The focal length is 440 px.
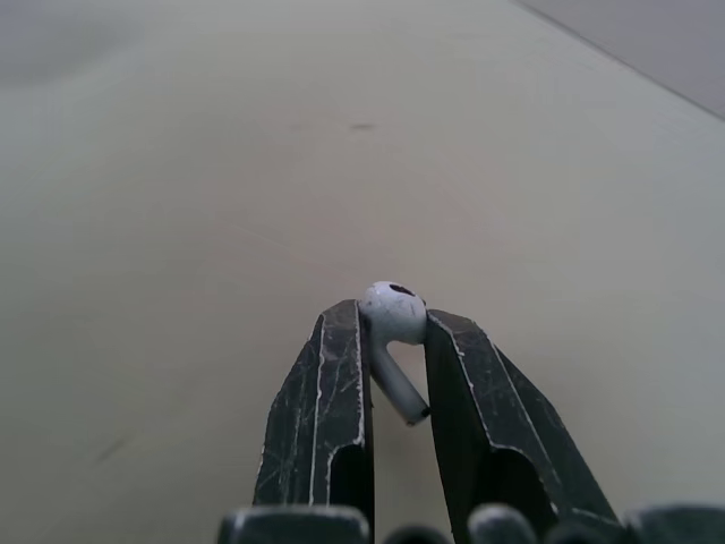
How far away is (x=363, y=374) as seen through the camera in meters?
0.068

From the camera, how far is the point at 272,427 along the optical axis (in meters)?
0.063

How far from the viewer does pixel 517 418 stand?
0.063 m

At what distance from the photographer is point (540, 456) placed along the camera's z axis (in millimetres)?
58

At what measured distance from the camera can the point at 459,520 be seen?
0.067 meters

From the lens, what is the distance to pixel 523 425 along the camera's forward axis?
6.2 centimetres

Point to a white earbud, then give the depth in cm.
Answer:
(393, 312), 9.1 cm

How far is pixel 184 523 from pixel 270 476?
0.112 feet

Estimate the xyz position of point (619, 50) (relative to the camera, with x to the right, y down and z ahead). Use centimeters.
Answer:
(10.9, -9.6, 18.7)

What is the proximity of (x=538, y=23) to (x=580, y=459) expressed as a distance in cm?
19.3

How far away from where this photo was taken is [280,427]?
0.062m

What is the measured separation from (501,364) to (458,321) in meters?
0.016

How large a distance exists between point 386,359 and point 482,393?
0.029 metres

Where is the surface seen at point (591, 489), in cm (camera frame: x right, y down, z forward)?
(2.9, 2.8, 5.6)

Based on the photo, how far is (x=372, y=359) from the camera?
0.302 ft
